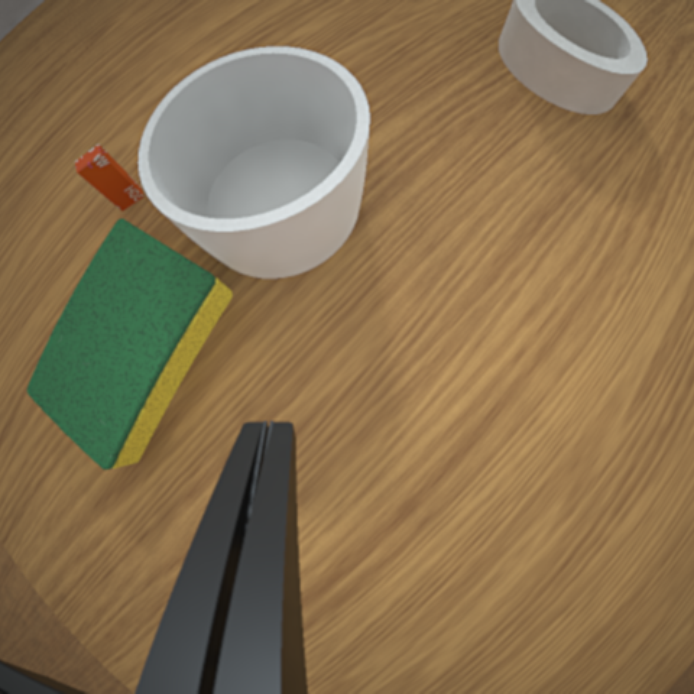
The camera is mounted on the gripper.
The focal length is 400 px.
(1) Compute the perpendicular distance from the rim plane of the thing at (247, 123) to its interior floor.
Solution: about 6.8 cm
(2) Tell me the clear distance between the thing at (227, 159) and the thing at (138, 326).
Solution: about 0.8 cm
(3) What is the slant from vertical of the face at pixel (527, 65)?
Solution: about 0 deg
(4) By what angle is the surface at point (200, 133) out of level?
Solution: about 87 deg
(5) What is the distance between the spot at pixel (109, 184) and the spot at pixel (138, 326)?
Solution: about 9.1 cm
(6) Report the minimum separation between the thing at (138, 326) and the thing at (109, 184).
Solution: about 2.9 cm
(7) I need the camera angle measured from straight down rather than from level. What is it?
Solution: about 8 deg
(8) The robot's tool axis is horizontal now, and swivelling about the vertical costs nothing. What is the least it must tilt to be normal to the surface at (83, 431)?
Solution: about 90 deg
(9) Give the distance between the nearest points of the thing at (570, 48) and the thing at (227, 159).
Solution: about 14.3 cm
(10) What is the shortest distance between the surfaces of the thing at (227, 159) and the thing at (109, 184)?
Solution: about 3.9 cm
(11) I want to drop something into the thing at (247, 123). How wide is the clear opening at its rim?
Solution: about 9.0 cm
